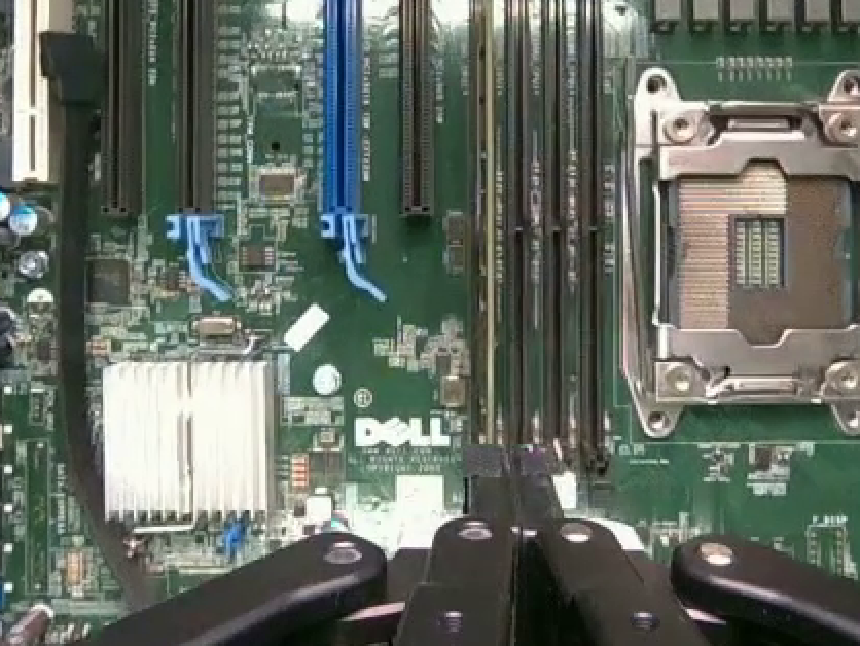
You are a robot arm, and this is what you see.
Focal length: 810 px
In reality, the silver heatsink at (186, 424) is 4.5 centimeters wide.
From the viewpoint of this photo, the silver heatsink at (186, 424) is 22.0 centimeters away.
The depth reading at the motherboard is 22.7 centimeters.
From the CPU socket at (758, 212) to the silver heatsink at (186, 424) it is 16.8 centimeters.
